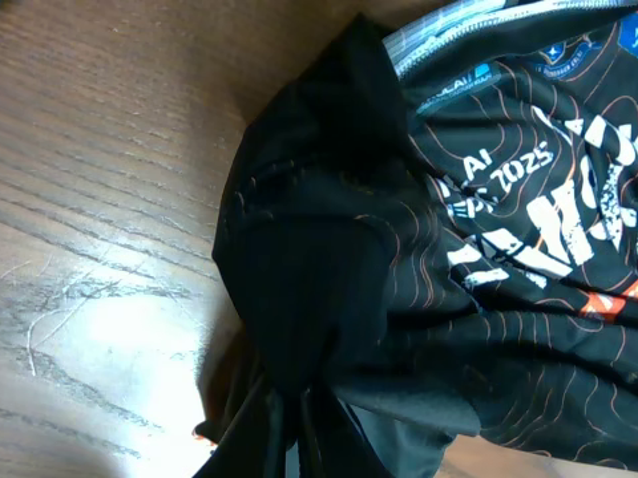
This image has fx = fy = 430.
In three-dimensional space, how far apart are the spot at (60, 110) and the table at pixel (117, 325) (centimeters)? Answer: 9.3
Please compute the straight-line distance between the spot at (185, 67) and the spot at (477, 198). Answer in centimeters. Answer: 14.5
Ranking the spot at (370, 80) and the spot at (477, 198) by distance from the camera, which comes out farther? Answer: spot at (477, 198)
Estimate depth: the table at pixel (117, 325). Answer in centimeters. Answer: 18.6
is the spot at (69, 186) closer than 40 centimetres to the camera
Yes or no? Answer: Yes.
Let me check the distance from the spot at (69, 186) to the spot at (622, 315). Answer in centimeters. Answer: 28.2
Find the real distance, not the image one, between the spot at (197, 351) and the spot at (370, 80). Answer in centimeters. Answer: 14.0
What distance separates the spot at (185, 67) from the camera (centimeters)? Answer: 17.3
